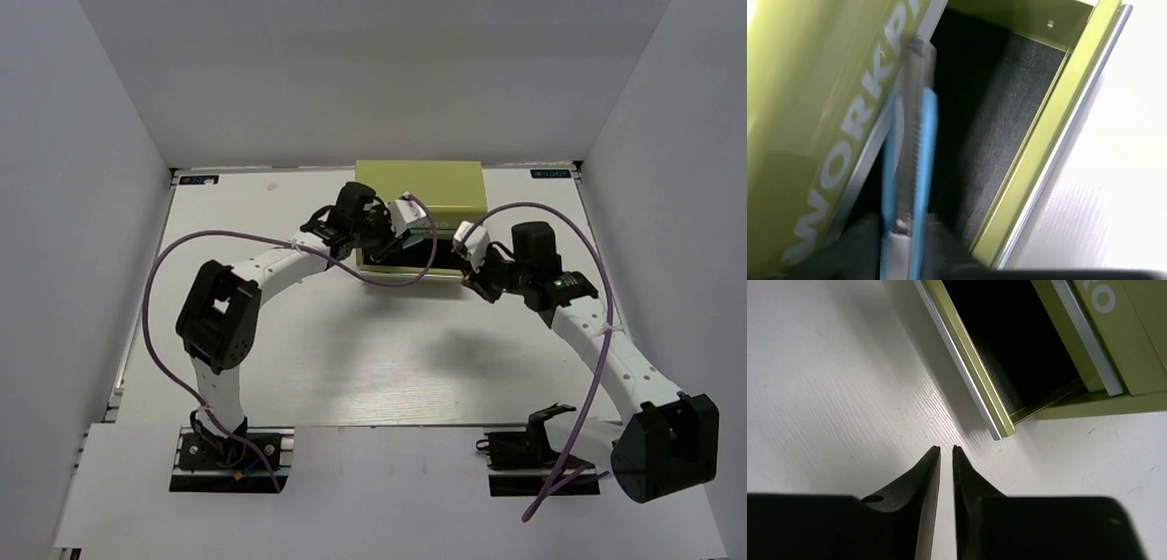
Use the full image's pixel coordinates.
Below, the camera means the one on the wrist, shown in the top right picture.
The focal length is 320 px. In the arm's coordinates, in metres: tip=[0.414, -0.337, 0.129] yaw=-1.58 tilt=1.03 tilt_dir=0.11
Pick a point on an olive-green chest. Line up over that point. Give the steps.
Olive-green chest: at (754, 107)
Where the gripper would land: (900, 220)
Error right in the picture ≈ -0.012 m
Error up in the picture ≈ 0.023 m
Picture right, in the arm's axes = (cos(yaw), sin(yaw)) = (cos(-1.58), sin(-1.58)) = (-0.009, -1.000)
Picture up, in the arm's axes = (-sin(yaw), cos(yaw)) = (1.000, -0.009)
Move = error right × picture right + error up × picture up = -0.012 × (-0.009, -1.000) + 0.023 × (1.000, -0.009) = (0.023, 0.012) m
Goal = tip + move = (0.414, -0.337) + (0.023, 0.012) = (0.437, -0.325) m
Distance to move = √(0.023² + 0.012²) = 0.026 m
Lined up before the move (within 0.02 m)? 0.026 ≥ 0.02, so no
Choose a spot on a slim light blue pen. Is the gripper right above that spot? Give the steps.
Slim light blue pen: at (905, 198)
Where the gripper would land: (900, 220)
Error right in the picture ≈ 0.007 m
Error up in the picture ≈ 0.009 m
Picture right, in the arm's axes = (cos(yaw), sin(yaw)) = (cos(-1.58), sin(-1.58)) = (-0.009, -1.000)
Picture up, in the arm's axes = (-sin(yaw), cos(yaw)) = (1.000, -0.009)
Move = error right × picture right + error up × picture up = 0.007 × (-0.009, -1.000) + 0.009 × (1.000, -0.009) = (0.009, -0.007) m
Goal = tip + move = (0.414, -0.337) + (0.009, -0.007) = (0.423, -0.344) m
Distance to move = √(0.009² + (-0.007)²) = 0.011 m
Lined up (within 0.02 m)? 0.011 < 0.02, so yes
